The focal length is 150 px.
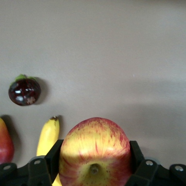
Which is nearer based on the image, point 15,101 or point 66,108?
point 15,101

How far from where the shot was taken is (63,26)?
345 millimetres

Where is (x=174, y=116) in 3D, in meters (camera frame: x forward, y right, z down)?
(0.329, 0.187, 0.055)

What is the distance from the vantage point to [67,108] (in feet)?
1.160

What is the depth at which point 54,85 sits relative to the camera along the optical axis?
354mm

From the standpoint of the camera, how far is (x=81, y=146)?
119 millimetres

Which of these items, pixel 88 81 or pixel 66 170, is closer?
pixel 66 170

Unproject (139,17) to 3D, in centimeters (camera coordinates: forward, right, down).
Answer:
(32.7, 10.2, -16.9)

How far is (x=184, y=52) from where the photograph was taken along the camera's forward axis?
32.0cm

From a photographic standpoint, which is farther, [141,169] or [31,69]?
[31,69]

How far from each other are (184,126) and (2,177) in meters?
0.352

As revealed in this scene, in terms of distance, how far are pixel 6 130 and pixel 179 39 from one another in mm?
435

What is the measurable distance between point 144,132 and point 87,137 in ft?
0.836

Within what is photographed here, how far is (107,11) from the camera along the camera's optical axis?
33.4 centimetres

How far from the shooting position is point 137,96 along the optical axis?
1.100 feet

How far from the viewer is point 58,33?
1.139 ft

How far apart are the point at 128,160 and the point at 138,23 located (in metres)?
0.304
